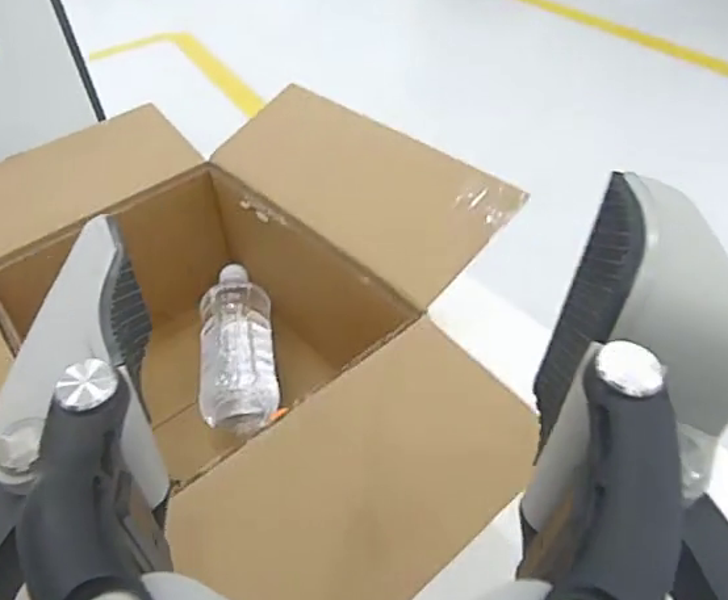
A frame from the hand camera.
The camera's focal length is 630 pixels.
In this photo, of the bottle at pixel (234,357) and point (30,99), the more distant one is point (30,99).
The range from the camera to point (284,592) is 34.0 cm.
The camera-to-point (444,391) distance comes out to 40.4 cm.
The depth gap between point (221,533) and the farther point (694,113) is 162.1 cm.
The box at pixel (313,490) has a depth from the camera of 37.0 cm.
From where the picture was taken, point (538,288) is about 154.7 cm away.
